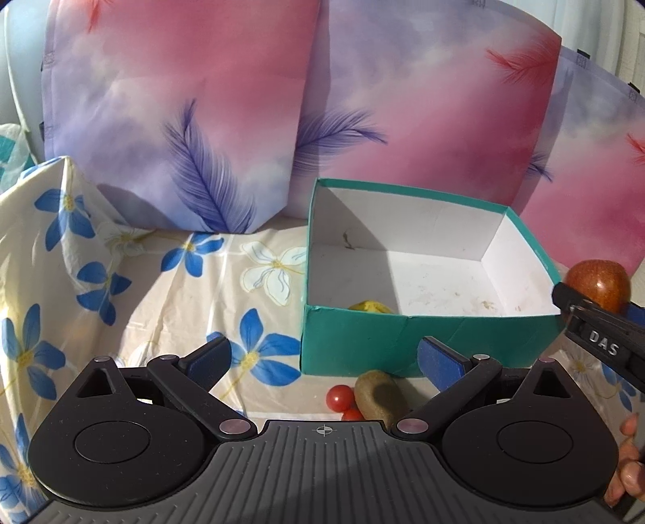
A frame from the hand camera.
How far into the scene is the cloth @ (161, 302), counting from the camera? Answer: 33.0 centimetres
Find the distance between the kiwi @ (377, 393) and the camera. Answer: 24.4 centimetres
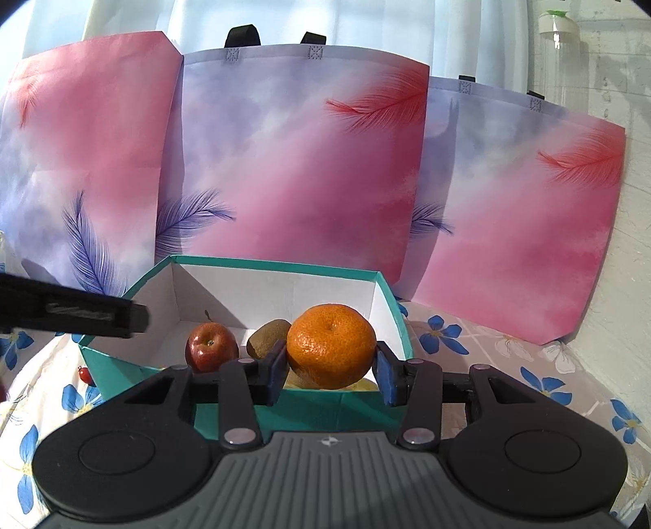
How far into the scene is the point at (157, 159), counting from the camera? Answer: 36.7 centimetres
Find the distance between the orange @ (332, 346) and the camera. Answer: 11.8 centimetres
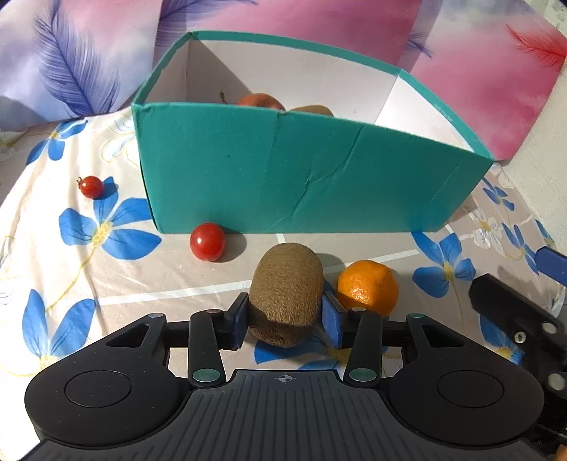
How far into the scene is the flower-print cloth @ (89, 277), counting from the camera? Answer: 15.5 centimetres
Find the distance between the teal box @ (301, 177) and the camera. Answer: 16.5 centimetres
